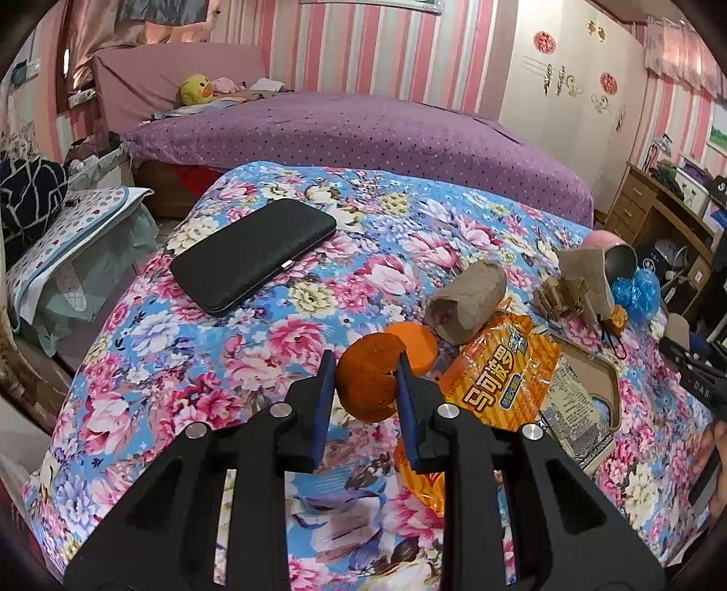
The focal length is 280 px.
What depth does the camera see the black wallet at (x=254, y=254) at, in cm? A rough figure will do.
It's about 22 centimetres away.

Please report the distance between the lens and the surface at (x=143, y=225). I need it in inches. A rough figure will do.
Somewhere near 18 inches.

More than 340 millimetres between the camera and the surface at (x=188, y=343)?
No.

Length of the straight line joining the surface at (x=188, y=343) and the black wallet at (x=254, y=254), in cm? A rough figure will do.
About 9 centimetres apart.

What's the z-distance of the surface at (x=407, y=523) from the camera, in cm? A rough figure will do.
The depth is 10 centimetres.

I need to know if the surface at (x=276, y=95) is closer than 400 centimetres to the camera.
Yes.

